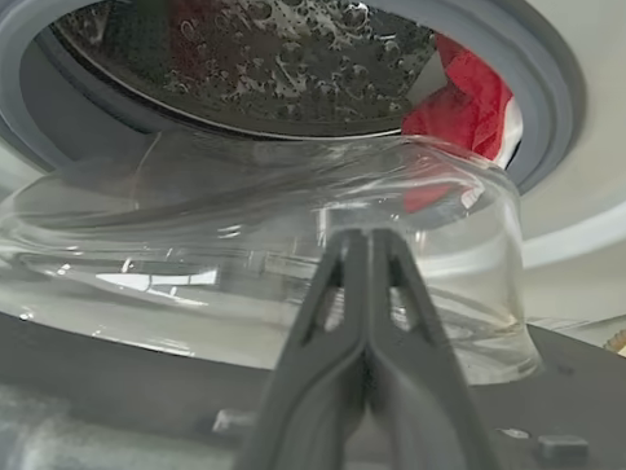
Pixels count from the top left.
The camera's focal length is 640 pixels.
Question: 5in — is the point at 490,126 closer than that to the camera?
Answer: no

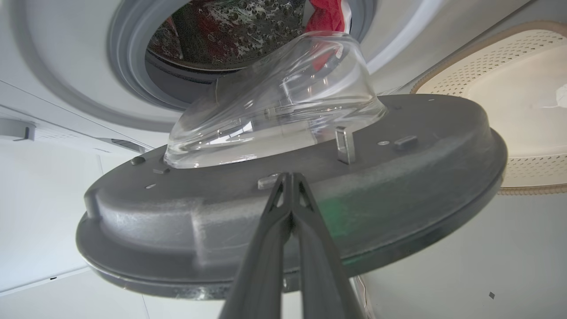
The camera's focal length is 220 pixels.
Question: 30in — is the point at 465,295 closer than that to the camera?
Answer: yes

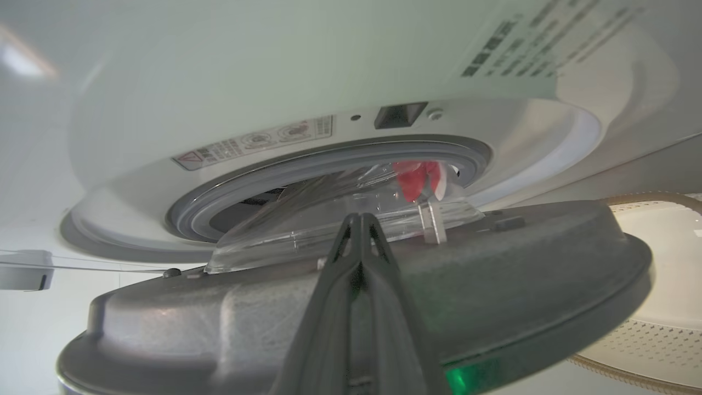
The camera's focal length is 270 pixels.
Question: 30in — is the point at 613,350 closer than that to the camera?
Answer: yes

